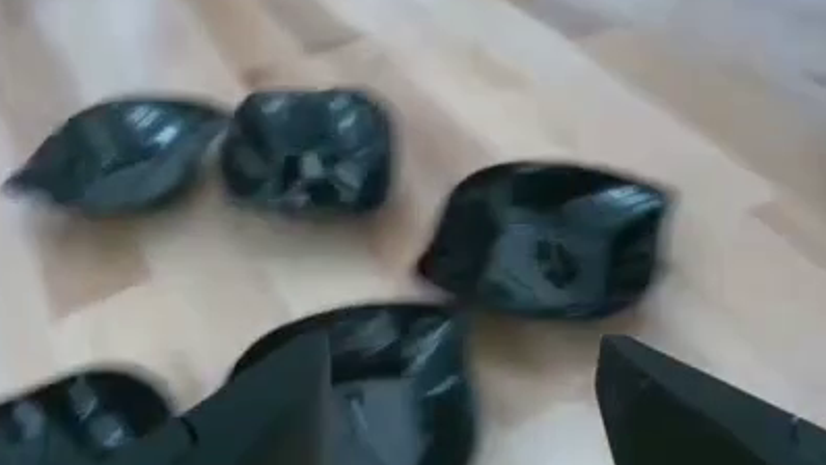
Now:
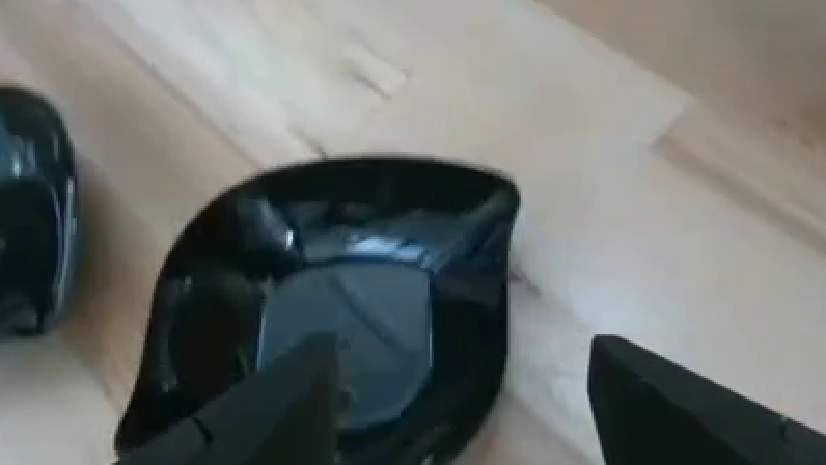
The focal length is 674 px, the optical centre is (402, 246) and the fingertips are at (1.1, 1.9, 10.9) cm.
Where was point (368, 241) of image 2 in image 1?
[576, 206]
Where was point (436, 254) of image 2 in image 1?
[615, 221]
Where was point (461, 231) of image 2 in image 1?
[633, 213]
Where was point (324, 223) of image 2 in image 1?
[550, 193]
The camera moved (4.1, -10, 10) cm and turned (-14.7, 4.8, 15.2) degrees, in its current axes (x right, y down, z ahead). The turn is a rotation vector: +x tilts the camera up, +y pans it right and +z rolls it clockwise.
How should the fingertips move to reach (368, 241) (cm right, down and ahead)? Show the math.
Match in image 1: (576, 206)
Lens distortion: small
Without the rotation = (576, 206) rotated by (14.7, -4.8, -15.2) degrees = (485, -10)
Shift in y = -10 - 241 = -251 px
Pixels from centre = -10 - 246 = -256 px
Depth = (focal length * move down - pixels from centre * move ahead) / shift = (674 * (-10) - (-256) * 10) / (-251) = (-6740 - (-2560)) / (-251) = -4180 / (-251) = 16.7 cm
Right of the camera = (x - centre x) * depth / focal length = (368 - 402) * 16.7 / 674 = -0.8 cm
Down from the camera = (y - centre y) * depth / focal length = (241 - 246) * 16.7 / 674 = -0.1 cm
Offset = (right, down, depth) - fingertips = (-0.8, -0.1, 16.7) - (1.1, 1.9, 10.9) = (-1.9, -2.0, 5.8) cm
Is that point where the fingertips would close? no
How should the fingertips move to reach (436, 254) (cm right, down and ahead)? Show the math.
Match in image 1: (615, 221)
Lens distortion: small
Without the rotation = (615, 221) rotated by (14.7, -4.8, -15.2) degrees = (527, -4)
Shift in y = -4 - 254 = -258 px
Pixels from centre = -4 - 246 = -250 px
Depth = (focal length * move down - pixels from centre * move ahead) / shift = (674 * (-10) - (-250) * 10) / (-258) = (-6740 - (-2500)) / (-258) = -4240 / (-258) = 16.4 cm
Right of the camera = (x - centre x) * depth / focal length = (436 - 402) * 16.4 / 674 = 0.8 cm
Down from the camera = (y - centre y) * depth / focal length = (254 - 246) * 16.4 / 674 = 0.2 cm
Offset = (right, down, depth) - fingertips = (0.8, 0.2, 16.4) - (1.1, 1.9, 10.9) = (-0.3, -1.7, 5.5) cm
Is that point where the fingertips would close? no
